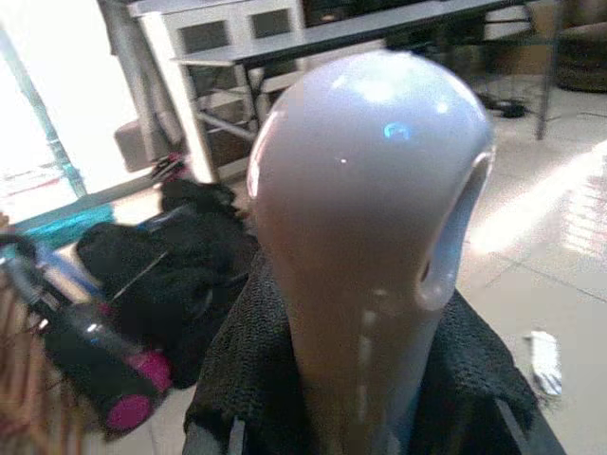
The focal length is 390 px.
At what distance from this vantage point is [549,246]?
46.14 inches

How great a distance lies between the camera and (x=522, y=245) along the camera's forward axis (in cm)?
119.7

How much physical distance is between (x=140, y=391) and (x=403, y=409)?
962 millimetres

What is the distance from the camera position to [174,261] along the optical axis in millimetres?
901

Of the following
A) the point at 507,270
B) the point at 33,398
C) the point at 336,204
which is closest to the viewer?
the point at 336,204

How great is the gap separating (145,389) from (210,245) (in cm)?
36.0

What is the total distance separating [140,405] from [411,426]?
0.979 metres

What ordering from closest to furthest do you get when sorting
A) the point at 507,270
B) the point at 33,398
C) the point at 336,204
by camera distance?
the point at 336,204 < the point at 33,398 < the point at 507,270

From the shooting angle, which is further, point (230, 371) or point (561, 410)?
point (561, 410)

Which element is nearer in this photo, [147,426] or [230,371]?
[230,371]

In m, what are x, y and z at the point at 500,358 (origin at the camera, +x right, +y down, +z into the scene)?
(0.030, 0.021, 0.061)

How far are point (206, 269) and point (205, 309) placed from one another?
0.092 m

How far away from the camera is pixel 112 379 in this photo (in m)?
0.835

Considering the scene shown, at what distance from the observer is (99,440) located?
0.876 metres

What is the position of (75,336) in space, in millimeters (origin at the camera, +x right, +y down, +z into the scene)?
(-483, 228, 808)

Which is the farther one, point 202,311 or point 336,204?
point 202,311

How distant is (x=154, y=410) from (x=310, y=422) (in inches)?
39.83

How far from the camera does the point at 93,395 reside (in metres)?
0.829

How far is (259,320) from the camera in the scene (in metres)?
0.061

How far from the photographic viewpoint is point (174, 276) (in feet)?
2.828

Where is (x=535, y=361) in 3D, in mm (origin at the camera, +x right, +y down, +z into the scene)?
(497, 294, 844)

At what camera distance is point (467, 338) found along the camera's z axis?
6.1cm

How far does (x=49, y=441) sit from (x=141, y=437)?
19.3 centimetres
